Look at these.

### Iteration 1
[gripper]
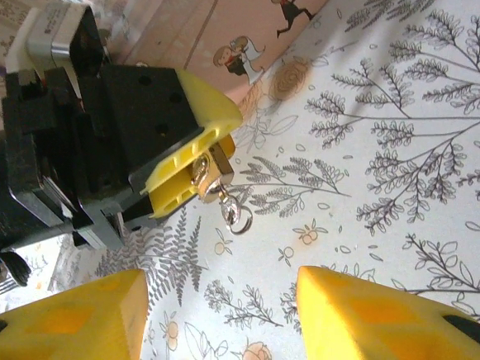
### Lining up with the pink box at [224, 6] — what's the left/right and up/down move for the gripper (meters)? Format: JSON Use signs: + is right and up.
{"right_m": 0.003, "up_m": 0.074}


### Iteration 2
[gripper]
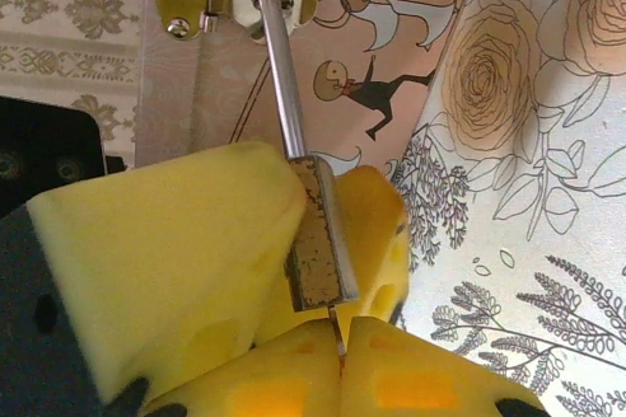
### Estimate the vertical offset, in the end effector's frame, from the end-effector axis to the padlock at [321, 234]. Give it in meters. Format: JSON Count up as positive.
{"up_m": 0.022}

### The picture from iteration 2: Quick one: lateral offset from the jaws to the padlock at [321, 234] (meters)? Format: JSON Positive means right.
{"right_m": -0.003}

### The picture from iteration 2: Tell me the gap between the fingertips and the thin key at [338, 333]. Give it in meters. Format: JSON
{"answer_m": 0.012}

